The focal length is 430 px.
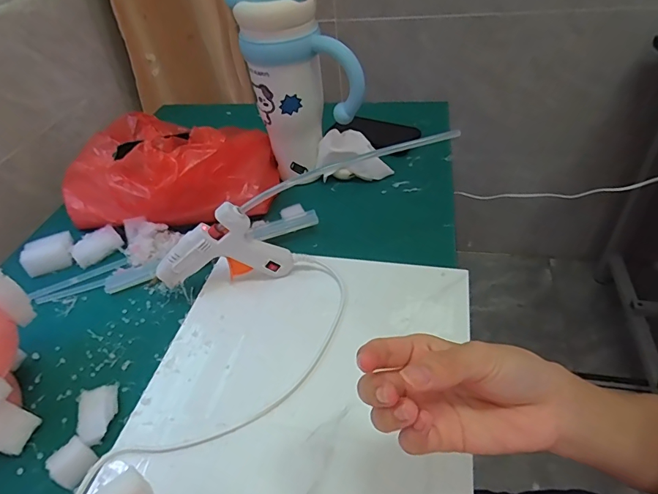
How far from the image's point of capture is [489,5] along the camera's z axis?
0.997 meters

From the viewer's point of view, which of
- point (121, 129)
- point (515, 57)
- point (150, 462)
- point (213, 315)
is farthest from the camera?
point (515, 57)

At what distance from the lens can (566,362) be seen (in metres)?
1.205

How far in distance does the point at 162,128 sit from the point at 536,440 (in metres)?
0.623

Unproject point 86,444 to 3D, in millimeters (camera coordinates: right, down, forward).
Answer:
(-208, 169, 367)

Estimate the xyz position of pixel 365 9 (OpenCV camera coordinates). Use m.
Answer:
(0.094, -0.612, 1.085)

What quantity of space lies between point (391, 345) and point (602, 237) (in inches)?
54.77

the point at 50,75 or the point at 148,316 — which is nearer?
the point at 148,316

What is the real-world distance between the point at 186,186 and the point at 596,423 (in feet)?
1.530

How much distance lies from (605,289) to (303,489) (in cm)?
136.2

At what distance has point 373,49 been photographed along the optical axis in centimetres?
109.7

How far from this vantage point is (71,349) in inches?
18.23

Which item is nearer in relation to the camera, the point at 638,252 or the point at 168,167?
the point at 168,167

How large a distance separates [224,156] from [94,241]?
21.0 centimetres

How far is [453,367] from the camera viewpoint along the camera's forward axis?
0.194 m

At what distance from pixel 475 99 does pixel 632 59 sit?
35.7cm

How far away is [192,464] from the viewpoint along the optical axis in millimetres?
354

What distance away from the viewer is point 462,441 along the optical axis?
217 millimetres

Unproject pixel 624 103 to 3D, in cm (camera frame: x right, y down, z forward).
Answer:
(73.3, -35.6, 104.3)

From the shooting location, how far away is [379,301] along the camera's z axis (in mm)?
464

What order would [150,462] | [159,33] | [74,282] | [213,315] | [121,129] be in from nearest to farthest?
1. [150,462]
2. [213,315]
3. [74,282]
4. [121,129]
5. [159,33]

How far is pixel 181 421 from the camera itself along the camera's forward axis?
0.381 metres

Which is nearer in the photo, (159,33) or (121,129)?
(121,129)
